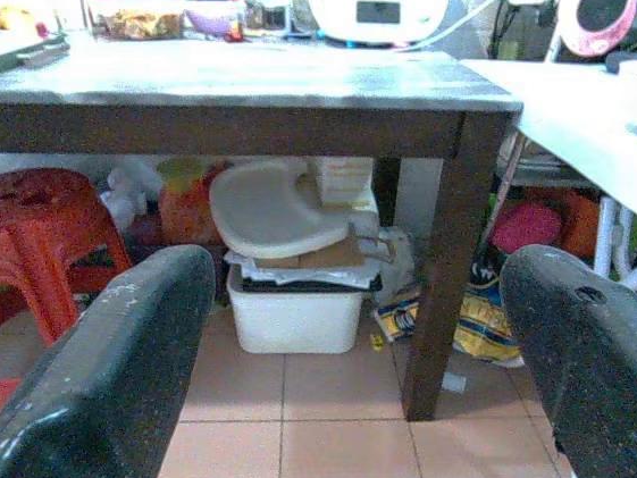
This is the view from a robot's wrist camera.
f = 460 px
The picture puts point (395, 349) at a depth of 1.183 metres.
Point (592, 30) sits 0.829 metres from the camera.
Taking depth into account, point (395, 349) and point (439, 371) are 0.282 metres apart.
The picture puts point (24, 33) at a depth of 0.842 metres.
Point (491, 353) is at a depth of 0.962 metres.
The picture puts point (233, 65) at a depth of 0.730 metres.
